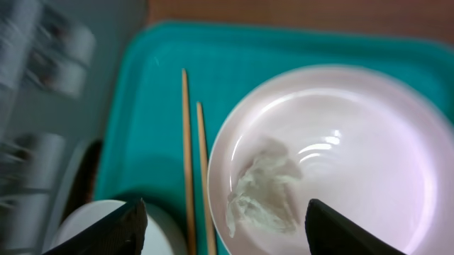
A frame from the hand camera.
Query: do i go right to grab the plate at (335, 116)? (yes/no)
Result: yes
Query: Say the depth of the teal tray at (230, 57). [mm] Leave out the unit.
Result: 226
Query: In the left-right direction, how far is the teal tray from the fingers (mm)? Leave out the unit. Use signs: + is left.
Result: -5
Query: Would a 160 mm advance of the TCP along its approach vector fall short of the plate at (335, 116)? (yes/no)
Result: no
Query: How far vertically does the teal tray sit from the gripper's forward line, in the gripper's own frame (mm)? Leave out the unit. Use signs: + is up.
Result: 39
